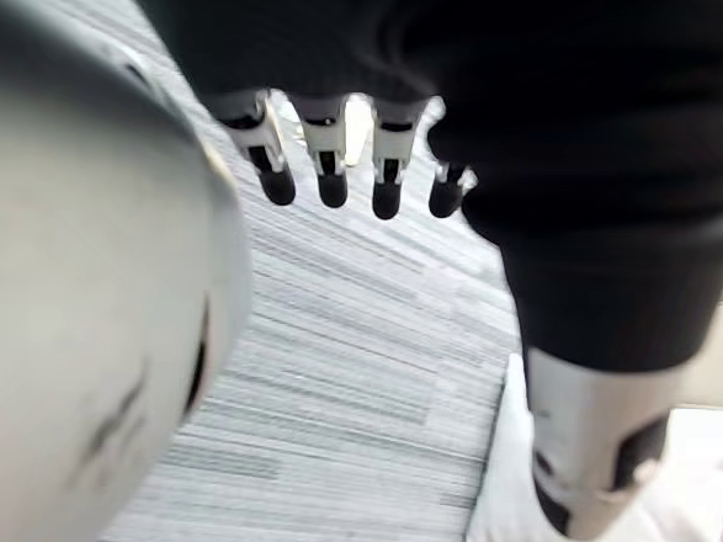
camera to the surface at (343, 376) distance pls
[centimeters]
Roughly 59.2 centimeters

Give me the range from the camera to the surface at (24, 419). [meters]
Roughly 0.070 meters

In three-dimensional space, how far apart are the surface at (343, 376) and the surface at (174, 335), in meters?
Roughly 0.516 meters

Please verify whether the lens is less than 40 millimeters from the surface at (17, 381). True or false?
False

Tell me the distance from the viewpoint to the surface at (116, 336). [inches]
Roughly 3.3 inches

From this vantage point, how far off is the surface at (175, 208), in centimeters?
Roughly 9.9 centimeters

